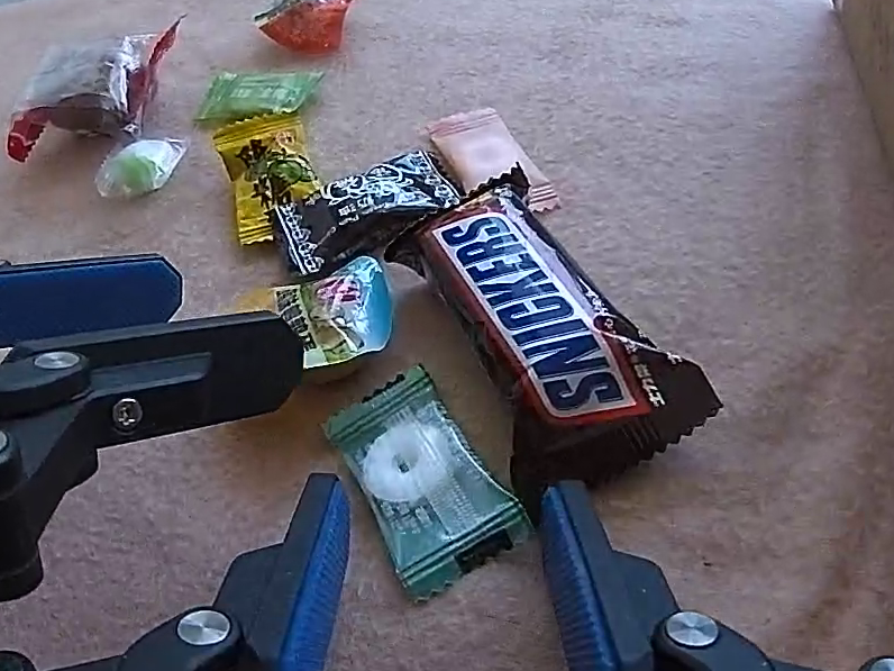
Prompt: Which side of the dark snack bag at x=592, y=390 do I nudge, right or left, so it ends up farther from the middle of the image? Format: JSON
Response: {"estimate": "left"}

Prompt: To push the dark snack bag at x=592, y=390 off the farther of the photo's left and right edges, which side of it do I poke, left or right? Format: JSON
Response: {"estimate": "right"}

